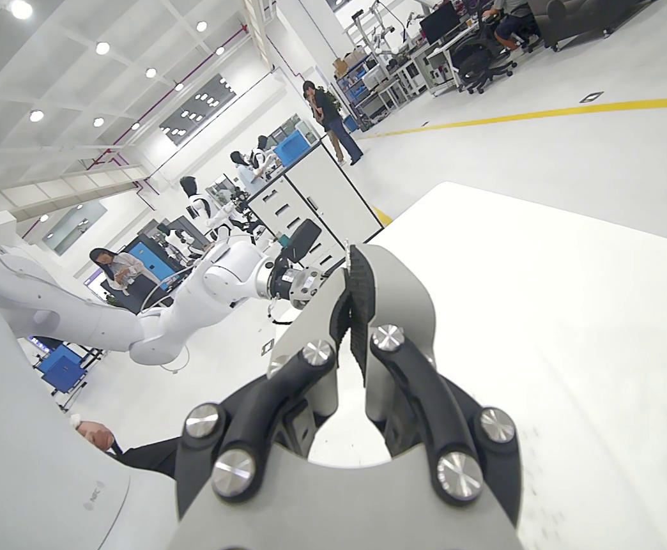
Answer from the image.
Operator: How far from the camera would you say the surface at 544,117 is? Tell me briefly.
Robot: The surface at 544,117 sits about 7.3 ft away.
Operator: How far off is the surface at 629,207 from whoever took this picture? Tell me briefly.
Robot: About 3.9 ft.
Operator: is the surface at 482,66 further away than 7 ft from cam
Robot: yep
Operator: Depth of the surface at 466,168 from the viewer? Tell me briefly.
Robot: Estimated at 8.2 ft.
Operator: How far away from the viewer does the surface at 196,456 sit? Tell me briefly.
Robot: Maybe 0.2 ft.
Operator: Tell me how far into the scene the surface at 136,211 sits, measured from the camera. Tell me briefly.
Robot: That's 19.3 ft.
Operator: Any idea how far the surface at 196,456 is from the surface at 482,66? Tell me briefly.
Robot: That's roughly 17.3 ft.
